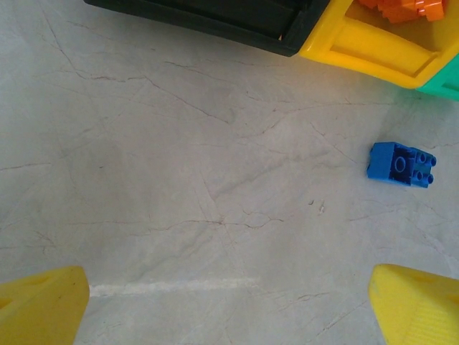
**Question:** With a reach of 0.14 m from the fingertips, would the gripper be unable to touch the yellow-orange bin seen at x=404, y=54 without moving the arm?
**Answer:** Yes.

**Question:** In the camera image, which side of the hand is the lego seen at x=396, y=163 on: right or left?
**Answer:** Right.

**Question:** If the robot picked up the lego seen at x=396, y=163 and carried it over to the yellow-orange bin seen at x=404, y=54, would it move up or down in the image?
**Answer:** Up.

